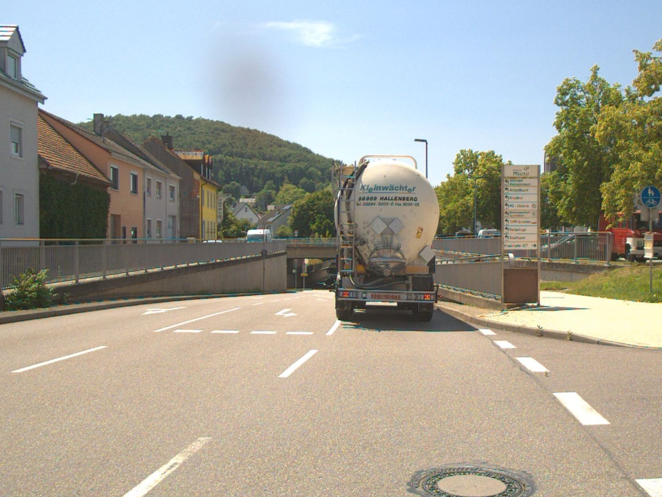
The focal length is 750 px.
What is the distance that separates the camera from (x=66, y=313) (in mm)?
19647

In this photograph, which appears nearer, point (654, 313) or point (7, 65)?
point (654, 313)

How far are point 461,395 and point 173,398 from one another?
9.80 feet

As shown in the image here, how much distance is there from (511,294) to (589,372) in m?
10.7

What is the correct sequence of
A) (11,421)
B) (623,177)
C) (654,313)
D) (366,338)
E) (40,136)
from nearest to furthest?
(11,421) < (366,338) < (654,313) < (623,177) < (40,136)

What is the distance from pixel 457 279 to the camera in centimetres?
3145

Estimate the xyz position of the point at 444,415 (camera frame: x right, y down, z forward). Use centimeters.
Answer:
(105, 147, 687)

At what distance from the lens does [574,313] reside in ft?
56.5

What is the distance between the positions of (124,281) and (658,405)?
76.5ft

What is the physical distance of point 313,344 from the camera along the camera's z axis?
13.2 meters

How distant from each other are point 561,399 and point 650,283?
16.6 metres

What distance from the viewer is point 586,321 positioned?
15563 mm

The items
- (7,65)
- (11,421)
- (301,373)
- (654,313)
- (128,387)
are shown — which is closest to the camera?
(11,421)

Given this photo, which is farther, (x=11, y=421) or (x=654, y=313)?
(x=654, y=313)

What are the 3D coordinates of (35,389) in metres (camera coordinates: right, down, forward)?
(-3.20, 1.45, 8.37)

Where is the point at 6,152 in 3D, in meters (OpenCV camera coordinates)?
(-13.63, -3.85, 32.48)

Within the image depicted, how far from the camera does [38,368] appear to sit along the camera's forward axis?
9.98 m

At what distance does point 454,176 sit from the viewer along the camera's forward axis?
67.8 m

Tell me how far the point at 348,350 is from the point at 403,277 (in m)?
7.67

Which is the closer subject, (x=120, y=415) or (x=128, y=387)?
(x=120, y=415)

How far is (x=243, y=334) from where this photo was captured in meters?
15.1

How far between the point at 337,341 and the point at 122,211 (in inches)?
1557

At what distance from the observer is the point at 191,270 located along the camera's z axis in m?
38.4
